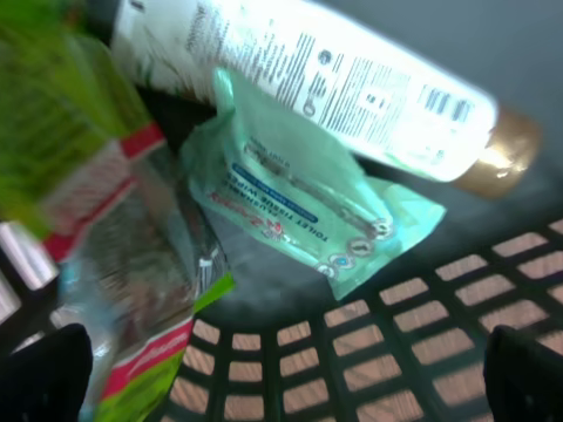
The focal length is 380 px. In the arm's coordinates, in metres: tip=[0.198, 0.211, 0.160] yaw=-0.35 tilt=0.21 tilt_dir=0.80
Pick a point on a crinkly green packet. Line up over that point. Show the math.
Crinkly green packet: pixel (276, 175)
Spot straight below the gripper: (262, 222)
Gap right in the picture: about 0.007 m
Gap up in the picture: about 0.026 m
Picture right, in the arm's axes = (cos(yaw), sin(yaw)) = (cos(-0.35), sin(-0.35)) = (0.939, -0.343)
Picture up, in the arm's axes = (-sin(yaw), cos(yaw)) = (0.343, 0.939)
Move = gap right * picture right + gap up * picture up = 0.007 * (0.939, -0.343) + 0.026 * (0.343, 0.939) = (0.015, 0.022) m
Goal = tip + move = (0.198, 0.211) + (0.015, 0.022) = (0.213, 0.233) m
Length of the move = sqrt(0.015^2 + 0.022^2) = 0.027 m
Lined up to begin with (within 0.02 m)? 0.027 >= 0.02, so no
